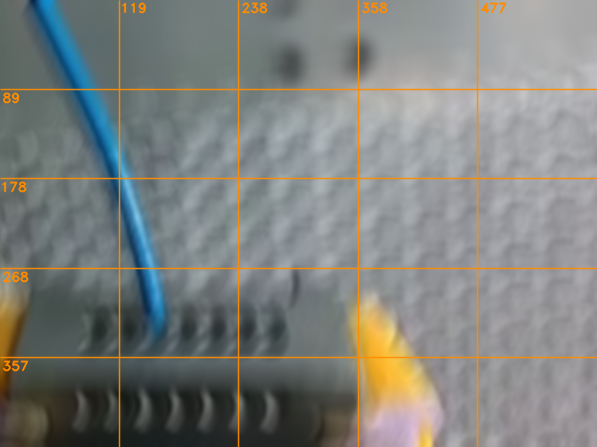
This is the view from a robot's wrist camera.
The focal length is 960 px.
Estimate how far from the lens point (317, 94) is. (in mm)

423

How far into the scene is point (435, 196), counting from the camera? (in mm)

448

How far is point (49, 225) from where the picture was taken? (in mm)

425

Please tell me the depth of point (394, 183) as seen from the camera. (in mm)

442

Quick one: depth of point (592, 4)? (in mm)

427

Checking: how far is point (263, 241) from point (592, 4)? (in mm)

173

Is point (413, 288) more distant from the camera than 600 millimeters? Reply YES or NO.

NO.

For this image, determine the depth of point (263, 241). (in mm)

443

